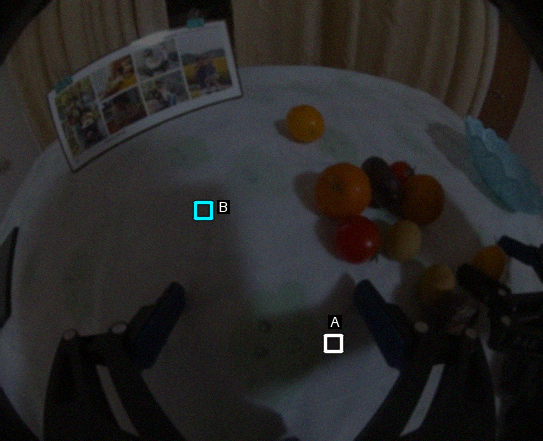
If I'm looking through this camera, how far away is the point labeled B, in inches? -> Roughly 5.8 in.
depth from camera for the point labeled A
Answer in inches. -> Roughly 3.7 in.
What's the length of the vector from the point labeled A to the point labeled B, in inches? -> Roughly 4.8 in.
